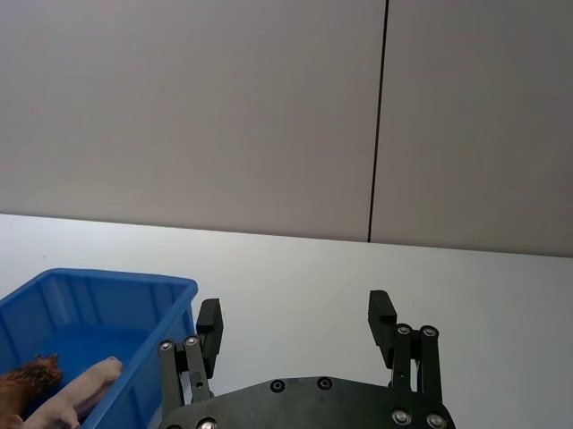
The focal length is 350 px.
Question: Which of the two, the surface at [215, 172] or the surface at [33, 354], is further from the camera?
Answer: The surface at [215, 172]

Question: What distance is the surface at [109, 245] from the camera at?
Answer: 587 millimetres

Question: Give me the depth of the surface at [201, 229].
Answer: 646 millimetres

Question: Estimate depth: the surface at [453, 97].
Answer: 473 millimetres

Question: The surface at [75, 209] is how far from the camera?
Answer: 685 millimetres

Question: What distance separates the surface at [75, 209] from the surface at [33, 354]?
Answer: 396 millimetres

